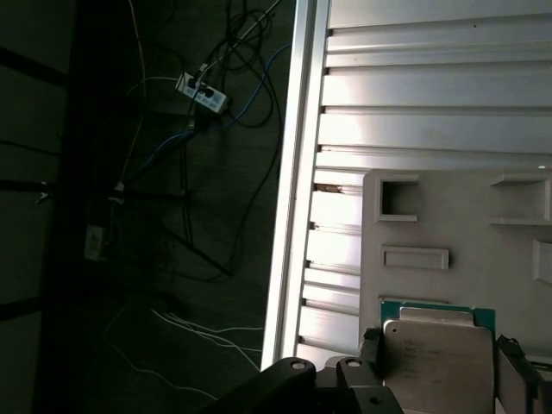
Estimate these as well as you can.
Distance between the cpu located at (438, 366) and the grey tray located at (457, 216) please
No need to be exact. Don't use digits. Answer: Seventeen centimetres
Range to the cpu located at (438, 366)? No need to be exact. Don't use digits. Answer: Fifteen centimetres
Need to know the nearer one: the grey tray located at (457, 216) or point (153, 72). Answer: The grey tray located at (457, 216)
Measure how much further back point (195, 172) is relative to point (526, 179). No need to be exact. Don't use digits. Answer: Ninety-one centimetres
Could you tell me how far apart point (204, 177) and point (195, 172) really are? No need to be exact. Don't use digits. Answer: Four centimetres
